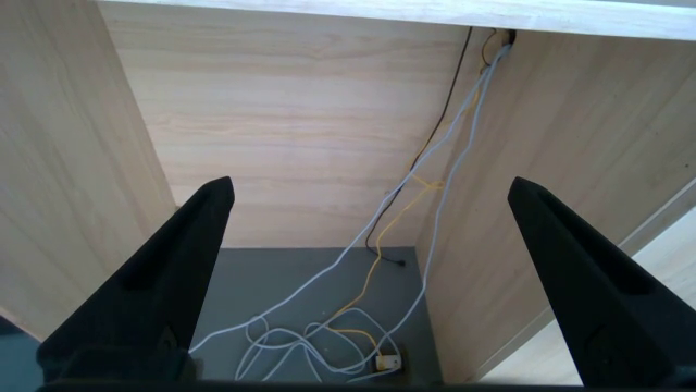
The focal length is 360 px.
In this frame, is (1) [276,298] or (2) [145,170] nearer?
(2) [145,170]

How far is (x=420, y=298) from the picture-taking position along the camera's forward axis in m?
1.063

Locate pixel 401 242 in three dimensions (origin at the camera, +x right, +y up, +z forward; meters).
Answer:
(0.176, -0.105, 1.147)

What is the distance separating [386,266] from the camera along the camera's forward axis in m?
1.113

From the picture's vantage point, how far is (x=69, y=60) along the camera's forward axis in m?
0.529

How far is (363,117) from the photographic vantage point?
78.4 centimetres

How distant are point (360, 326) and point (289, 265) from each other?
0.275m

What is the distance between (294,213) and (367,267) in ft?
0.924

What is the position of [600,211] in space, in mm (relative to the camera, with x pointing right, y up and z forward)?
(328, -2, 464)

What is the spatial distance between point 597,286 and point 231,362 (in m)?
0.996

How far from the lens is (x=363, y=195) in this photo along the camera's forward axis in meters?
0.974

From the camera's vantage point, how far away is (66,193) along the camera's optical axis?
0.530m

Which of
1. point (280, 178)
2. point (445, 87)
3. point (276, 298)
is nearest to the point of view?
point (445, 87)

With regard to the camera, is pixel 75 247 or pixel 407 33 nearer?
pixel 75 247

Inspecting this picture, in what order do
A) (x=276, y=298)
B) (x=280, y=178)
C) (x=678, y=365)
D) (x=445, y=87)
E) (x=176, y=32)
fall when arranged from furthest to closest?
(x=276, y=298) → (x=280, y=178) → (x=445, y=87) → (x=176, y=32) → (x=678, y=365)

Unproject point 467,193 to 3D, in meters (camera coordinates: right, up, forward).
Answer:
(0.270, 0.035, 0.808)

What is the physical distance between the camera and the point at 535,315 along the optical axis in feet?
1.930

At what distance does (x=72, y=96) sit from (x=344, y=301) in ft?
2.554

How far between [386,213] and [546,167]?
0.521 meters

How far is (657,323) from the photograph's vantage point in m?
0.075

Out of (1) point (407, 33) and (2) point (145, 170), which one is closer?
(1) point (407, 33)

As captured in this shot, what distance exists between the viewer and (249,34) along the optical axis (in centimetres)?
63.7

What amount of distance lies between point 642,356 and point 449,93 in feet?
2.444
